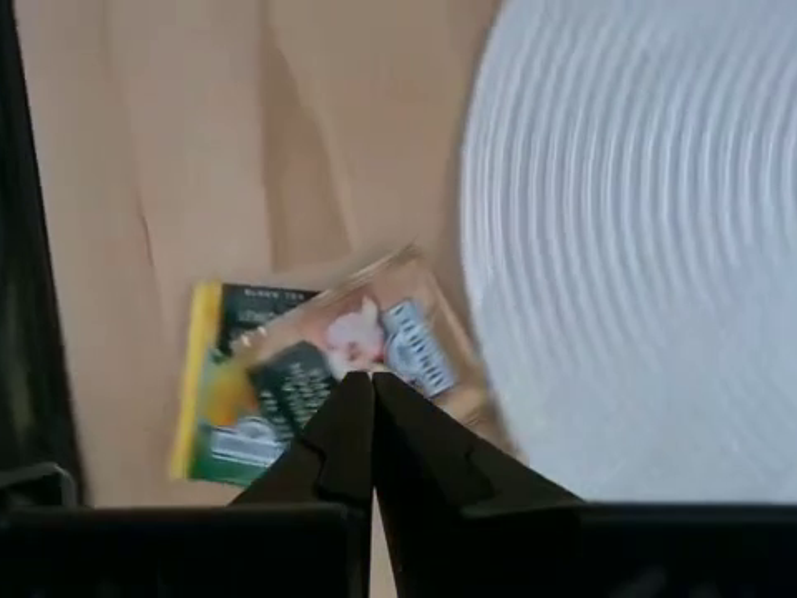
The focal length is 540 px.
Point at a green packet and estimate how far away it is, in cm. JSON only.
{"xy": [234, 434], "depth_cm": 19.8}
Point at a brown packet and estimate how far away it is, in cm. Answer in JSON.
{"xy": [377, 324], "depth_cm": 18.8}
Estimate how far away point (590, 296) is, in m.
0.172
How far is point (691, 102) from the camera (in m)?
0.169
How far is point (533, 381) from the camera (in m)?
0.175
